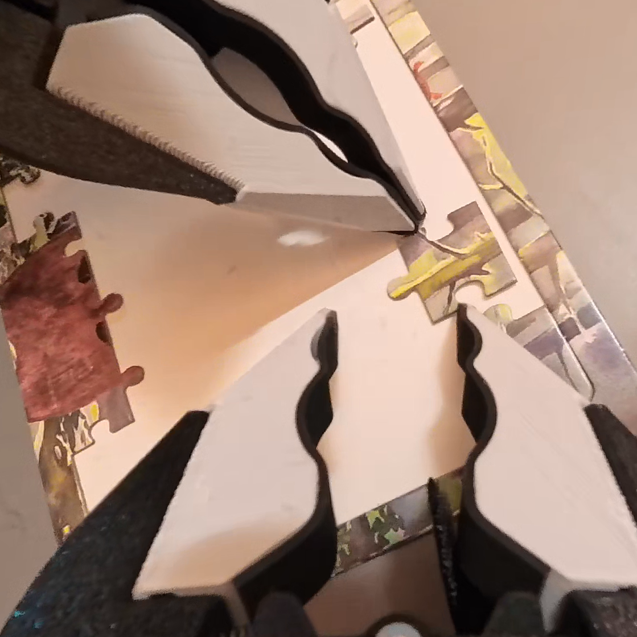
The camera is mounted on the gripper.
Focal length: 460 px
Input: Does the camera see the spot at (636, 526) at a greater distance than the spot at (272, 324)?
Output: No
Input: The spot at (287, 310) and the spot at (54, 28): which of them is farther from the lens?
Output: spot at (287, 310)
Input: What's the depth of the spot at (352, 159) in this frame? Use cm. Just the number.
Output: 15.1
